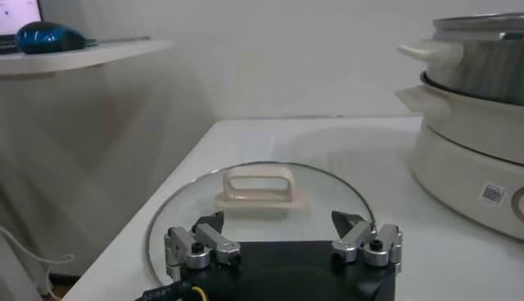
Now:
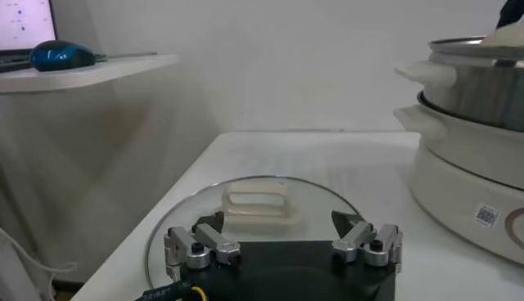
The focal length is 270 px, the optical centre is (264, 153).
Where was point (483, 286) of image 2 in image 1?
[488, 264]
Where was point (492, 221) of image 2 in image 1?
[498, 199]
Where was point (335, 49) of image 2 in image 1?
[333, 32]
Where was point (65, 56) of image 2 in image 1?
[53, 37]
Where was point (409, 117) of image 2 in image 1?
[412, 97]
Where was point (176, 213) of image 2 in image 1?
[176, 199]
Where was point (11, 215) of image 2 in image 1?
[4, 209]
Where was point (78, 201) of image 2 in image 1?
[72, 194]
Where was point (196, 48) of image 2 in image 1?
[191, 33]
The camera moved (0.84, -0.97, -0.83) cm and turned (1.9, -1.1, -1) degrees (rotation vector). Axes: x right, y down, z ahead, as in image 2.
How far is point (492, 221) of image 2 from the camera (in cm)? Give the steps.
In image 1: (498, 199)
Lens distortion: small
Without the rotation = (498, 199) rotated by (-1.9, 1.1, 1) degrees = (508, 213)
Shift in x = 508 - 492 = 16 px
Pixels from centre = 508 - 264 = 244 px
Depth = (focal length * move right - pixels from centre * move ahead) / shift = (270 * 0.84 - 244 * (-0.83)) / 16 = (226.8 - (-202.52)) / 16 = 429.32 / 16 = 26.8 cm
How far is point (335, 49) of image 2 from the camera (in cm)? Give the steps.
In image 1: (333, 32)
Lens distortion: small
Without the rotation = (333, 32) rotated by (-1.9, 1.1, 1) degrees = (340, 43)
Shift in y = 43 - 49 = -6 px, too small to triangulate
Depth ≈ 61.3 cm
